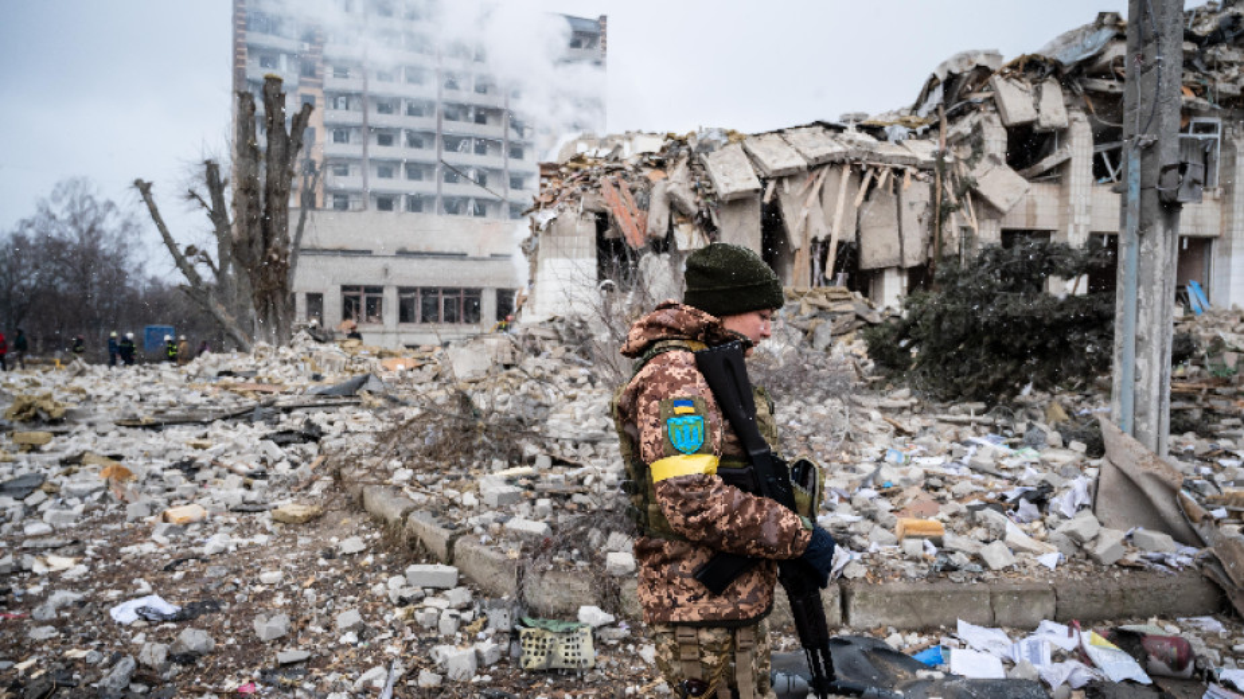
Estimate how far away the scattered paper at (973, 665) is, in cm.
286.1
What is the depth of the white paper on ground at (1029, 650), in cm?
291.3
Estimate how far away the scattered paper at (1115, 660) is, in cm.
282.2
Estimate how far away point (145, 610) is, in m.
3.49
